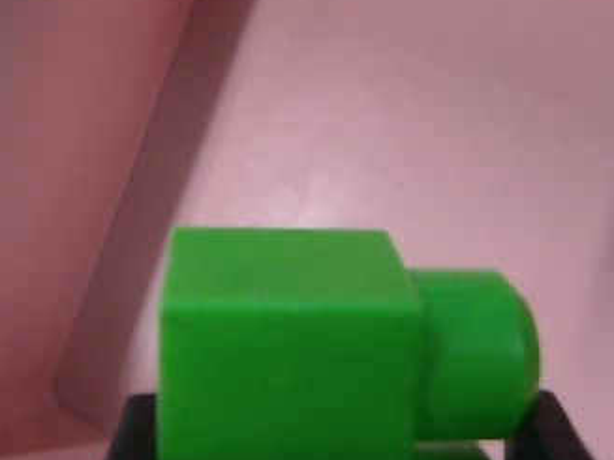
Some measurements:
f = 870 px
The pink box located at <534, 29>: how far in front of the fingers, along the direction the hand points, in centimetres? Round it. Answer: Approximately 14 centimetres
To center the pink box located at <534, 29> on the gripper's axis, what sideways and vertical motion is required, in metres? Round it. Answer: 0.07 metres right / 0.07 metres up
